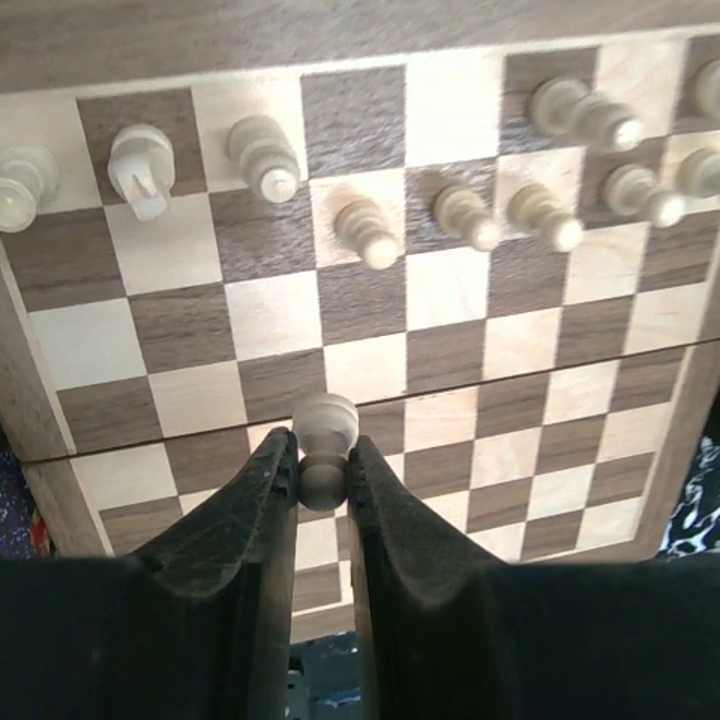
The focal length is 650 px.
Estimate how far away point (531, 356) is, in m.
0.252
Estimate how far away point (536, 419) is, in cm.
27.2
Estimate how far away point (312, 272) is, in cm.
21.3
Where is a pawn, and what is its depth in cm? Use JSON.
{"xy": [636, 198], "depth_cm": 21.1}
